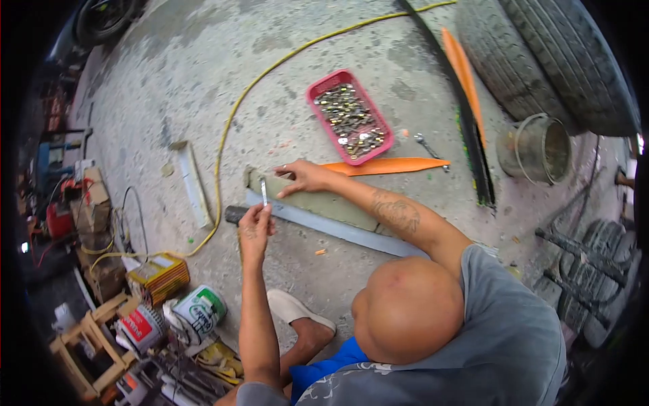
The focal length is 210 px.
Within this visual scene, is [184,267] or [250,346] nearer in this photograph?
[250,346]

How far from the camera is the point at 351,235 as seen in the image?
0.513 metres

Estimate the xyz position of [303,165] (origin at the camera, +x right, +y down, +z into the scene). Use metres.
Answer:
(-0.066, -0.078, 0.436)

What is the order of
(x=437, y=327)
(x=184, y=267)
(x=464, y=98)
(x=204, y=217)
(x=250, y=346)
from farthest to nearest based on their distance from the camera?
1. (x=184, y=267)
2. (x=204, y=217)
3. (x=464, y=98)
4. (x=250, y=346)
5. (x=437, y=327)

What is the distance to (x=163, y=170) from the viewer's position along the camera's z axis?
1.985 ft

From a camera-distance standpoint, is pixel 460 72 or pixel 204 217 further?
pixel 204 217

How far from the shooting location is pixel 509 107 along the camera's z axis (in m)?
0.392

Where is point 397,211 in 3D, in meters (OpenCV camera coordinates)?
(0.110, 0.017, 0.350)

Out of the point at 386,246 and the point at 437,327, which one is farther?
the point at 386,246

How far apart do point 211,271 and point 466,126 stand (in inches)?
38.02

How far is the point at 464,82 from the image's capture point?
0.436 metres

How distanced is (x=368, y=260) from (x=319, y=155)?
1.035 feet

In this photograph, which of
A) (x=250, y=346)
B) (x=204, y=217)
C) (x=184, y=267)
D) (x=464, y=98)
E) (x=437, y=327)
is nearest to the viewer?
(x=437, y=327)

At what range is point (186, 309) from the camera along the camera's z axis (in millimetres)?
498

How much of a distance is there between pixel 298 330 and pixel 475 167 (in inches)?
27.67

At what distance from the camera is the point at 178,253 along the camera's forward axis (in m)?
0.659

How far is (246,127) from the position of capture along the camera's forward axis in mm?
535

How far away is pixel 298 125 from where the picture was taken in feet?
1.711

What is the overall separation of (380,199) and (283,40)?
1.813 ft

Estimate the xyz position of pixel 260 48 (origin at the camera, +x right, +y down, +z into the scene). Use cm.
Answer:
(-23.2, -47.7, 48.8)

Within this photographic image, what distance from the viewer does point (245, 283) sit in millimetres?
367

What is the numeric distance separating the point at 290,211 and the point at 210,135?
371mm

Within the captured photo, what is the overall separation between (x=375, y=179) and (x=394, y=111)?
18.8 cm
